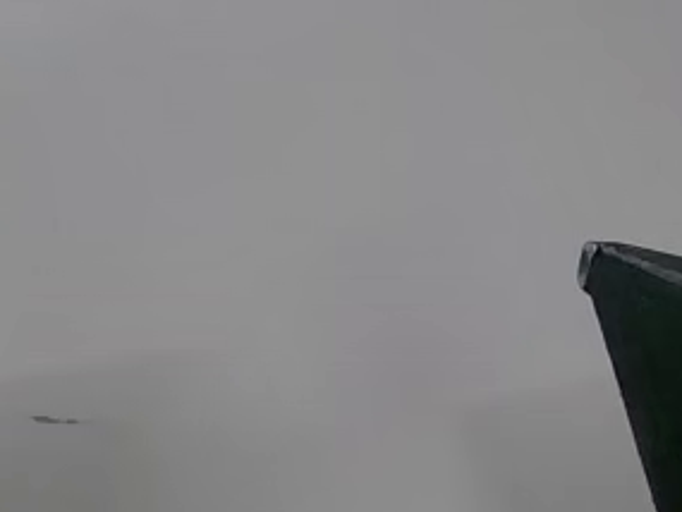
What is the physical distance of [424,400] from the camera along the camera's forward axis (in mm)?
139

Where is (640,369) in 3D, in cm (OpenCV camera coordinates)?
(2.8, 1.1, 9.9)

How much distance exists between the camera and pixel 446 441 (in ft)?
0.444

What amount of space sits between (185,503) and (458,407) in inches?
1.62

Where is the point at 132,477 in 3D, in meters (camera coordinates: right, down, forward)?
(-0.027, 0.029, 0.121)

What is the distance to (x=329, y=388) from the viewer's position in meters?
0.139

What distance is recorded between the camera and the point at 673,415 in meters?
0.092

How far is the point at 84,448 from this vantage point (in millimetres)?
122

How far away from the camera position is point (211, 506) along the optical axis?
0.402 ft

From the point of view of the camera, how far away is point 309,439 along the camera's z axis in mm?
132

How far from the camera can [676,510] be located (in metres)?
0.092

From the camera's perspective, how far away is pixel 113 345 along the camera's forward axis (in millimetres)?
135

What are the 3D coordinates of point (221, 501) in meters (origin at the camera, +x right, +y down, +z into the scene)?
(-0.016, 0.032, 0.123)
